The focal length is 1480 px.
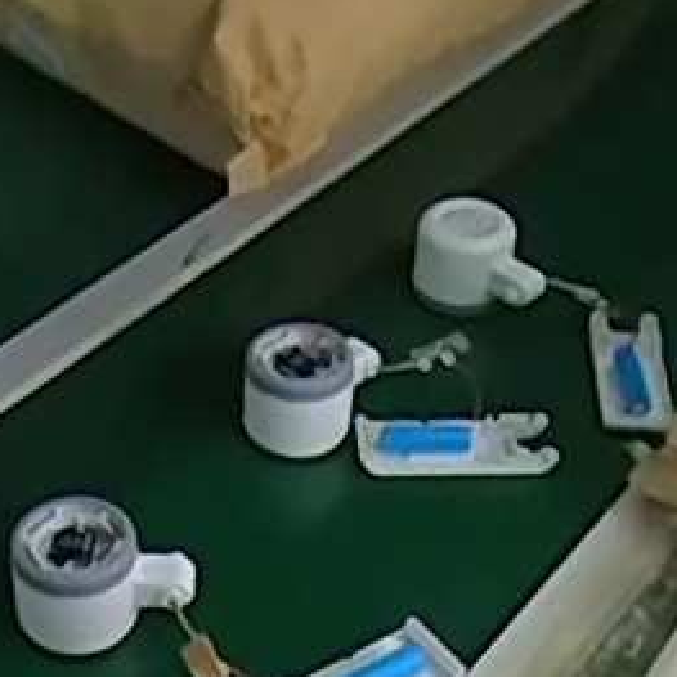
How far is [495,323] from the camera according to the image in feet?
2.933

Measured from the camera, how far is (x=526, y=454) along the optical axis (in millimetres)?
802

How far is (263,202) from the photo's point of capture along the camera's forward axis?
3.079 ft

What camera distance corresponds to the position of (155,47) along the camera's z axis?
0.990 meters

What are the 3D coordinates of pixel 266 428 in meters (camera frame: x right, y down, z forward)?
(-0.039, 0.048, 0.796)

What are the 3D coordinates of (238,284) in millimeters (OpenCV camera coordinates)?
(-65, -35, 956)

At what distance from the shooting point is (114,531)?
685 millimetres

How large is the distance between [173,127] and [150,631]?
42.1cm

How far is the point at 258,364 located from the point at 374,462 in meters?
0.083

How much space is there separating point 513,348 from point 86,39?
37.5 centimetres

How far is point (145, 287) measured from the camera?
94.4cm

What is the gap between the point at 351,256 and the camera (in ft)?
3.085

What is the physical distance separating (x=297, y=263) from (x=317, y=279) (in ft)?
0.054

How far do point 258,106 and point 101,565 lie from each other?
0.391 meters

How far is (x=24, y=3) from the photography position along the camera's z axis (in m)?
1.034

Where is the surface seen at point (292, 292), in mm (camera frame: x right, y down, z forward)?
(-30, -29, 954)

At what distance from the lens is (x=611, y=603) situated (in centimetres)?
70.5
